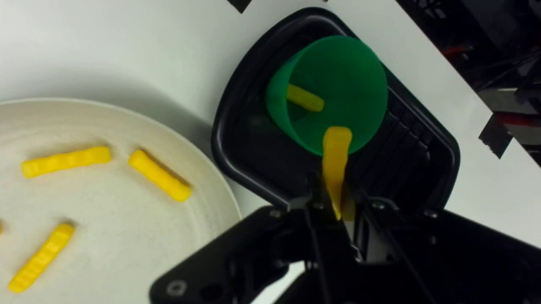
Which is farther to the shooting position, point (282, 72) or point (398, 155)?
point (398, 155)

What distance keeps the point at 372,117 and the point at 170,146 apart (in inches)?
5.90

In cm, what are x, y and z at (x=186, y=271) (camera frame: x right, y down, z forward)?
(-2.5, 3.4, 9.0)

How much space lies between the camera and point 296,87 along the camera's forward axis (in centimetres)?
25.9

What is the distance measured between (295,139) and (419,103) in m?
0.157

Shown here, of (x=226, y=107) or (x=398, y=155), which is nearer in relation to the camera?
(x=226, y=107)

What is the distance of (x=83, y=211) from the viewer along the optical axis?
0.756 feet

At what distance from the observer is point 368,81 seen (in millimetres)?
224

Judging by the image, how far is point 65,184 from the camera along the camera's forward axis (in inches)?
8.81

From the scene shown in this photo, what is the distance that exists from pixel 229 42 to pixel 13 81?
15.1 centimetres

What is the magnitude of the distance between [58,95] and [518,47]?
44.5 cm

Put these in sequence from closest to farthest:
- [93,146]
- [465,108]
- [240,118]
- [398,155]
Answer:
[93,146]
[240,118]
[398,155]
[465,108]

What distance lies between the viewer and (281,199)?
10.37 inches

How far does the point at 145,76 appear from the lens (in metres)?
0.237

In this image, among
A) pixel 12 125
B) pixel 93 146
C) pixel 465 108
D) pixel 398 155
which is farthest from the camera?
pixel 465 108

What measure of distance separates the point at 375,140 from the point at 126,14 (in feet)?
0.795

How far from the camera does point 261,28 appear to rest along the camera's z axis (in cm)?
25.9

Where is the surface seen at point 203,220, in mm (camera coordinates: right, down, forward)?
(-58, 56, 259)

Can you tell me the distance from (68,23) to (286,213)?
0.209 meters

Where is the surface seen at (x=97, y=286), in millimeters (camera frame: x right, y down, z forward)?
(-137, 104, 242)

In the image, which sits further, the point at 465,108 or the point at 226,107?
the point at 465,108

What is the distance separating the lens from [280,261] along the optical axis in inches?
4.83

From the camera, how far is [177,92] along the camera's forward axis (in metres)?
0.246
